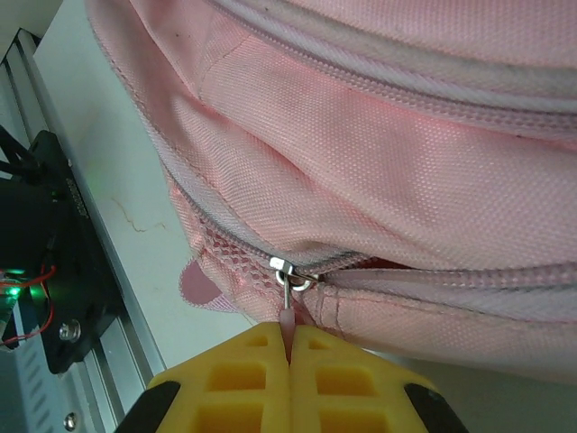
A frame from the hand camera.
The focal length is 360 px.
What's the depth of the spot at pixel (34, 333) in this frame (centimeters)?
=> About 24.9 centimeters
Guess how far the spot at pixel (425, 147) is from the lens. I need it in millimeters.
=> About 72 millimeters
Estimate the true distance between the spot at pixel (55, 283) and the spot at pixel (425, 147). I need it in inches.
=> About 10.3 inches
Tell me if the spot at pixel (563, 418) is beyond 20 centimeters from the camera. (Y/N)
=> N
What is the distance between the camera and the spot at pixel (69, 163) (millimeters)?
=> About 281 millimeters
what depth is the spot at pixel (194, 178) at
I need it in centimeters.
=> About 10.4 centimeters
